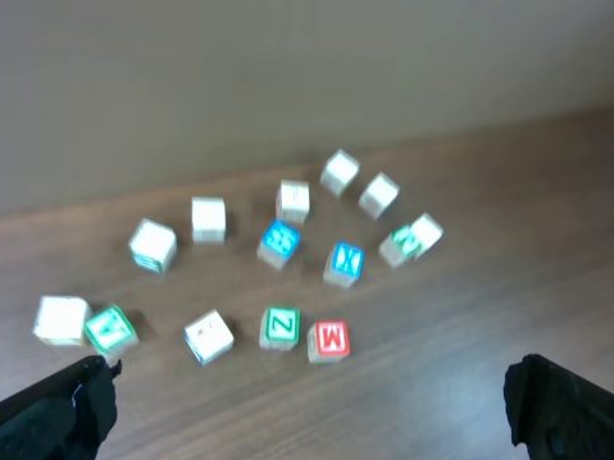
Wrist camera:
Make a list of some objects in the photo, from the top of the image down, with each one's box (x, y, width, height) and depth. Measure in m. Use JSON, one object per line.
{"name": "white cube", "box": [320, 150, 39, 46], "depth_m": 0.478}
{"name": "white cube", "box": [359, 173, 41, 46], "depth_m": 0.476}
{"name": "white cube", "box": [276, 181, 34, 43], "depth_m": 0.436}
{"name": "white cube", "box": [192, 197, 34, 46], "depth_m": 0.403}
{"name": "white cube", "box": [129, 219, 48, 54], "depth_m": 0.374}
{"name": "blue letter cube", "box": [258, 220, 42, 49], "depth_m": 0.410}
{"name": "blue letter cube", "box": [324, 242, 40, 45], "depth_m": 0.416}
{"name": "white cube", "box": [33, 296, 58, 50], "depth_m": 0.325}
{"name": "green letter cube", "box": [259, 306, 41, 45], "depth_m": 0.369}
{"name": "white cube", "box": [185, 310, 50, 55], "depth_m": 0.349}

